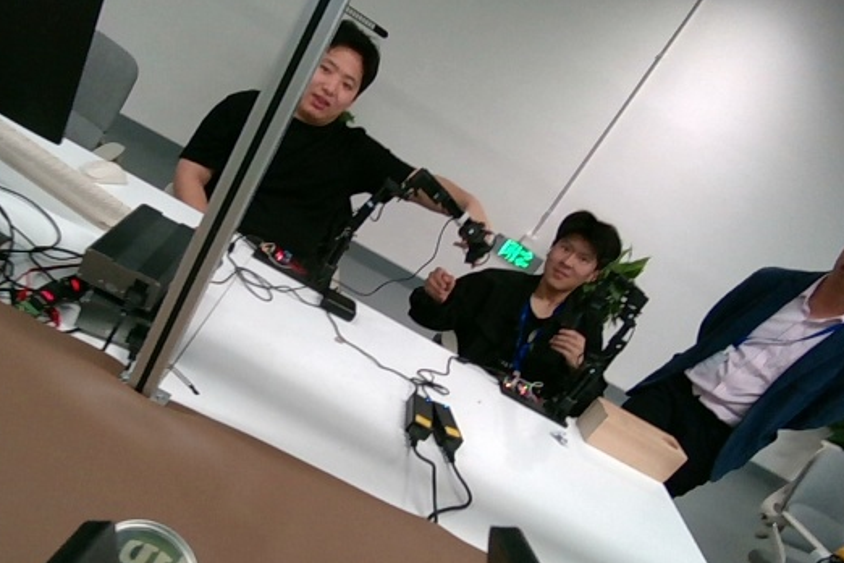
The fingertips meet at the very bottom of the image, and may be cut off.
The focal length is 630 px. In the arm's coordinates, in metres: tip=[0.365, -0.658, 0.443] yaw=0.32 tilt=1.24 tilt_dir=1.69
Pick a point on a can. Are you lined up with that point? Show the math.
Can: pixel (156, 558)
Spot straight below the gripper: below the image
Gap right in the image ≈ 0.002 m
Gap up in the image ≈ 0.214 m
Image right, in the arm's axes = (cos(yaw), sin(yaw)) = (cos(0.32), sin(0.32)) = (0.949, 0.315)
Image up, in the arm's axes = (-sin(yaw), cos(yaw)) = (-0.315, 0.949)
Move = gap right * image right + gap up * image up = 0.002 * (0.949, 0.315) + 0.214 * (-0.315, 0.949) = (-0.066, 0.204) m
Target = tip + move = (0.365, -0.658) + (-0.066, 0.204) = (0.299, -0.454) m
Distance to move = sqrt((-0.066)^2 + 0.204^2) = 0.214 m
Lined up (within 0.02 m)? 0.214 >= 0.02, so no
